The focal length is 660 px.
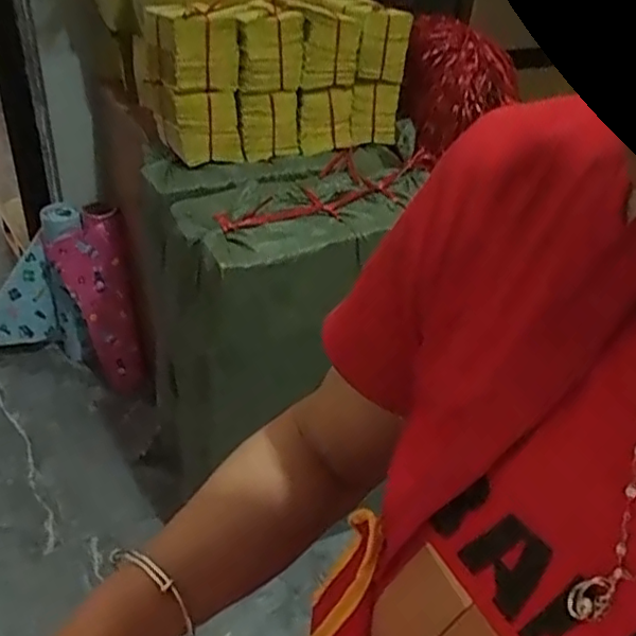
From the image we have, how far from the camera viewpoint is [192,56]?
1.200m

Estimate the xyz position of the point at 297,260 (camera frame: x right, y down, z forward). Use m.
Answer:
(-0.033, -0.092, 1.056)

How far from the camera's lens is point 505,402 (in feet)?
0.721

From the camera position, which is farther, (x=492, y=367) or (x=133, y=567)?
(x=133, y=567)

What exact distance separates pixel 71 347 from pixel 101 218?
536mm

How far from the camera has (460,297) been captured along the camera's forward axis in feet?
0.819

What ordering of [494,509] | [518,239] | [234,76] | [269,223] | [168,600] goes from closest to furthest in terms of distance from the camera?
[494,509], [518,239], [168,600], [269,223], [234,76]

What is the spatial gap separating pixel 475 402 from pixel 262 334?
0.885 metres

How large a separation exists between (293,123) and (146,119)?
0.313 metres

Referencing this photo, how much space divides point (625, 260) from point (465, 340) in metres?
0.066

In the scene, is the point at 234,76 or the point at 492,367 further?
the point at 234,76

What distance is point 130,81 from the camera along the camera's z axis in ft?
5.069

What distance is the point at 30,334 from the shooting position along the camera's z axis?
2.076 metres

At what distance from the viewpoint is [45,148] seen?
6.415ft

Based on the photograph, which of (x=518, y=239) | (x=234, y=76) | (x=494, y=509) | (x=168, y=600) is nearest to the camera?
(x=494, y=509)

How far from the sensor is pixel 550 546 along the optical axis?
197 mm

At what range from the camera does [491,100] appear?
152.0 cm

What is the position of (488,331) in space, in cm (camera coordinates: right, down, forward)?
(6.1, 0.5, 23.6)

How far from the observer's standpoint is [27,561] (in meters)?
1.483

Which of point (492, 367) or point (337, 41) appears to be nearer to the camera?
point (492, 367)

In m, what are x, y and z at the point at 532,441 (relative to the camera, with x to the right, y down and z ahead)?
(0.067, 0.038, 0.205)

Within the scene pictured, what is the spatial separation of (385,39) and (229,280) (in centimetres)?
68.3

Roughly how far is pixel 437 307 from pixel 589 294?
0.068m
